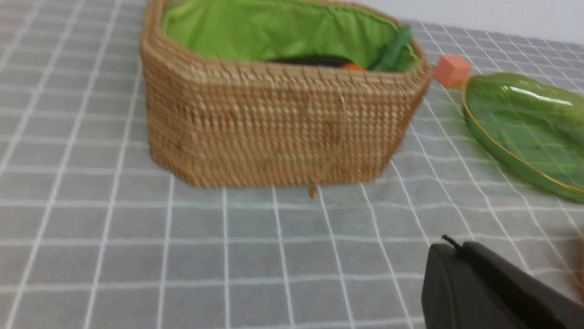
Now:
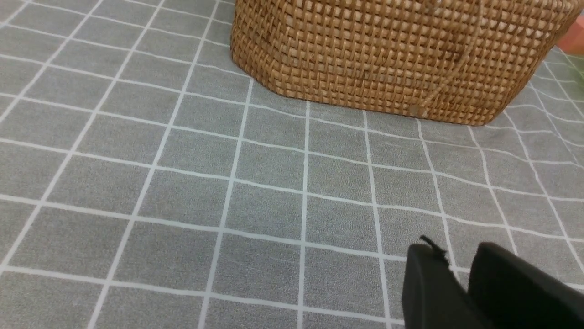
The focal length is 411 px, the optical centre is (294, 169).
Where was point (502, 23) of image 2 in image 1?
[364, 113]
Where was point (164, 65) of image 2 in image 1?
[92, 179]
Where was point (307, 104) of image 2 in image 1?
[223, 190]
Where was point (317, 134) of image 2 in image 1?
[234, 221]
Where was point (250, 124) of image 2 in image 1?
[174, 225]
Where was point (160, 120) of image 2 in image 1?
[94, 238]
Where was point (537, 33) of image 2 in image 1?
[394, 114]
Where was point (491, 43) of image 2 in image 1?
[360, 127]
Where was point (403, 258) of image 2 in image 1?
[312, 324]
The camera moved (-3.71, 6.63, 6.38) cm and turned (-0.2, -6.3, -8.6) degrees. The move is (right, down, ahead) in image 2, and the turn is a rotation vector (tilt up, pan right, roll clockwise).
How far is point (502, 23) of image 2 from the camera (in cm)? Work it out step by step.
Same point in image 1: (364, 113)
Lens distortion: small
Without the rotation = (364, 113) rotated by (0.2, 6.3, 8.6) degrees = (419, 125)
Parallax in y = 125 − 23 = 102 px
Pixels from centre = 125 − 169 = -44 px
Depth = (focal length × move down − pixels from centre × move ahead) ÷ parallax = (411 × 6.63 − (-44) × 6.38) ÷ 102 = (2724.93 − (-280.72)) ÷ 102 = 3005.65 ÷ 102 = 29.5 cm
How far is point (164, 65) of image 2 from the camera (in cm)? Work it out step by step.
Same point in image 1: (92, 179)
Lens distortion: small
Without the rotation = (92, 179) rotated by (0.2, 6.3, 8.6) degrees = (146, 151)
Parallax in y = 151 − 65 = 86 px
Pixels from centre = 151 − 169 = -18 px
Depth = (focal length × move down − pixels from centre × move ahead) ÷ parallax = (411 × 6.63 − (-18) × 6.38) ÷ 86 = (2724.93 − (-114.84)) ÷ 86 = 2839.77 ÷ 86 = 33.0 cm
